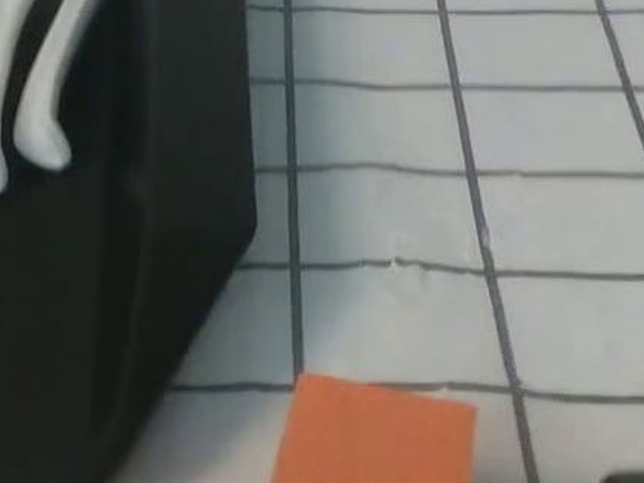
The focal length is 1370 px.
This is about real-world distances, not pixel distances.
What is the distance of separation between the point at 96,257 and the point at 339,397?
0.315ft

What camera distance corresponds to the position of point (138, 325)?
298mm

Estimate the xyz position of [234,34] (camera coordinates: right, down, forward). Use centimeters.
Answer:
(-2.3, -5.6, 37.2)

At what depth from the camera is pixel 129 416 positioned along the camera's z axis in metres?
0.288

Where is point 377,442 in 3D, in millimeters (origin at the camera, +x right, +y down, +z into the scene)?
(10, 38, 262)

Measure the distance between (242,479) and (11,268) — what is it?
0.085 metres

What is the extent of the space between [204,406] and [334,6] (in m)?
0.169

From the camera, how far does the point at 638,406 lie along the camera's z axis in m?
0.317

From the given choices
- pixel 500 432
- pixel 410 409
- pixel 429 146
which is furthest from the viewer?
pixel 429 146

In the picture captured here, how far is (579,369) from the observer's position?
32.4cm

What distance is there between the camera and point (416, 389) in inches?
12.46

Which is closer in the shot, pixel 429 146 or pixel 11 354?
pixel 11 354

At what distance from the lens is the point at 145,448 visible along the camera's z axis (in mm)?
299

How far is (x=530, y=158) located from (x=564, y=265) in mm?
42

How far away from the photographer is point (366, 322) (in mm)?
331

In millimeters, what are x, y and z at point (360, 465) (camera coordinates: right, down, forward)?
(7, 41, 258)

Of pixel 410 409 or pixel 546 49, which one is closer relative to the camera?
pixel 410 409

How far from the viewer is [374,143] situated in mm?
383

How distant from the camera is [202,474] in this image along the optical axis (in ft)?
0.966

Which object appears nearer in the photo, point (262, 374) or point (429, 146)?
point (262, 374)

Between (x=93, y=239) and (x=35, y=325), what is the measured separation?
0.107 feet

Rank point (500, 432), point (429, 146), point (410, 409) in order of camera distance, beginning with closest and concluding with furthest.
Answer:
point (410, 409)
point (500, 432)
point (429, 146)

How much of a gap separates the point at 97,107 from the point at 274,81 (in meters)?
0.053
